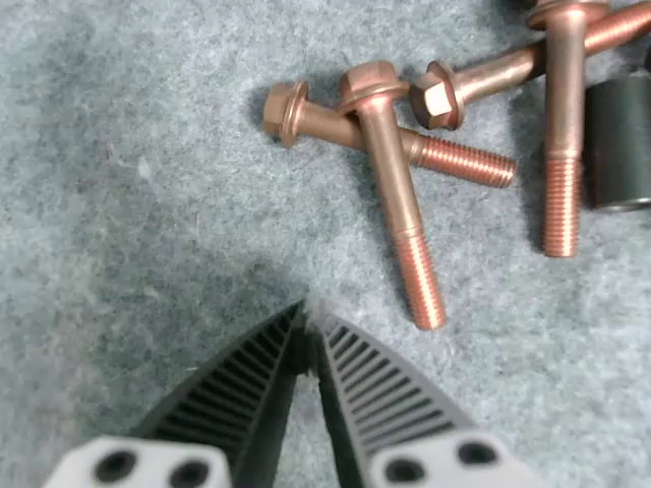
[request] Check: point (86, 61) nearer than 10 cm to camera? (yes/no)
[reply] no
